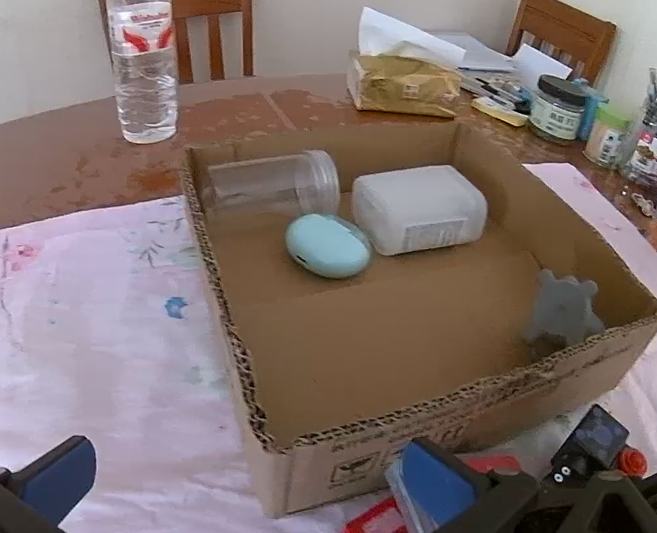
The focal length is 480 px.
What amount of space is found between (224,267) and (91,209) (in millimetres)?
164

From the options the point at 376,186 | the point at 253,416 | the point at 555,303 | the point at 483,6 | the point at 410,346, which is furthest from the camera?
the point at 483,6

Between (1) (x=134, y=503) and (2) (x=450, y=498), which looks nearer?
(2) (x=450, y=498)

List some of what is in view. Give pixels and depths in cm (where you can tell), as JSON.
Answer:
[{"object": "pink floral cloth", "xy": [9, 345], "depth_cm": 26.1}, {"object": "water bottle", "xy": [142, 42]}, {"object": "white container", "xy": [417, 208], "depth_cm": 33.3}, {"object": "tissue pack", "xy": [404, 81], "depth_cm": 56.1}, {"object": "cardboard box", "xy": [579, 383], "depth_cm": 23.6}, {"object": "wooden table", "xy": [9, 177], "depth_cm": 42.8}]

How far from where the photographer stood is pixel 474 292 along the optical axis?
326 millimetres

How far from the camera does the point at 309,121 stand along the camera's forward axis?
550 mm

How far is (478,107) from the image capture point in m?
0.644

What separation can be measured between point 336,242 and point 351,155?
102mm

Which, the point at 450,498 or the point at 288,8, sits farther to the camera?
the point at 288,8

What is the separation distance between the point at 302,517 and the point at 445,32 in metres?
1.532

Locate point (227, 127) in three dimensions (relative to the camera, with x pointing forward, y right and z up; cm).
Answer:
(52.4, -11.0, 15.9)

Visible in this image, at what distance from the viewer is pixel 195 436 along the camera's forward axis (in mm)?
238

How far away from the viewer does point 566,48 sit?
49.36 inches

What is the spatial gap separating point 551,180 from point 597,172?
115 millimetres

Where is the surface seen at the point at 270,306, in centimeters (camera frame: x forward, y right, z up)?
(29.2, -3.5, -2.5)

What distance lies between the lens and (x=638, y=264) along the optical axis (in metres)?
0.411

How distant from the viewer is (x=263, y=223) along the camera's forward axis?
0.356 meters

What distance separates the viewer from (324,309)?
0.297m
